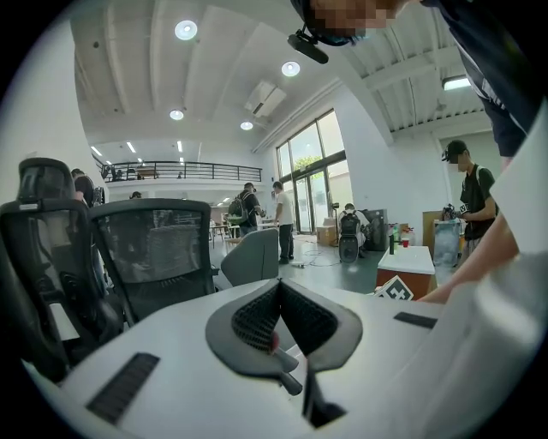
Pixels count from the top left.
distance from camera to the point at 367,112 (feet): 4.6
depth reading for the point at 363,188 (feet): 9.9
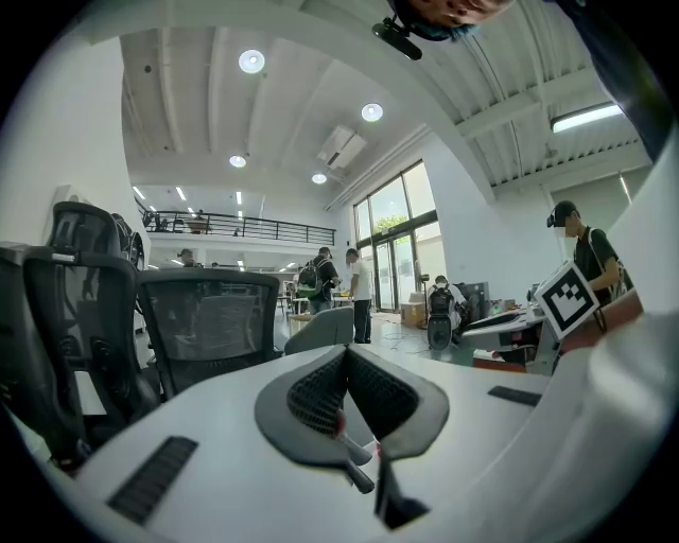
distance from camera to the point at 372,187 (feet): 16.5
depth reading for the point at 450,238 (feet): 10.3
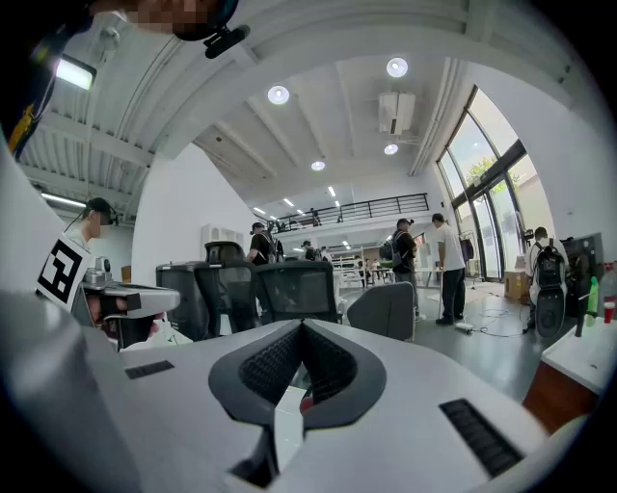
distance from camera to the point at 353,319 (feet): 2.6
depth reading for the point at 399,321 (feet): 2.4
